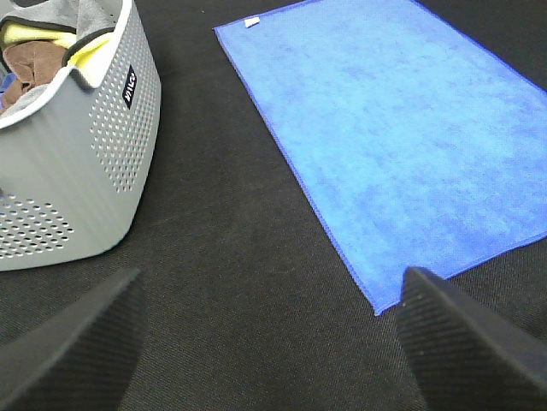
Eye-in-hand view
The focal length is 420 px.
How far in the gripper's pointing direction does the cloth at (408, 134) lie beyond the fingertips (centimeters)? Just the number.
40

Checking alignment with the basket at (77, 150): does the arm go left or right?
left

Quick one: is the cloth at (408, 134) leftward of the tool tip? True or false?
False

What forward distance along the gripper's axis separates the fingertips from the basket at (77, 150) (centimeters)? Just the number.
25

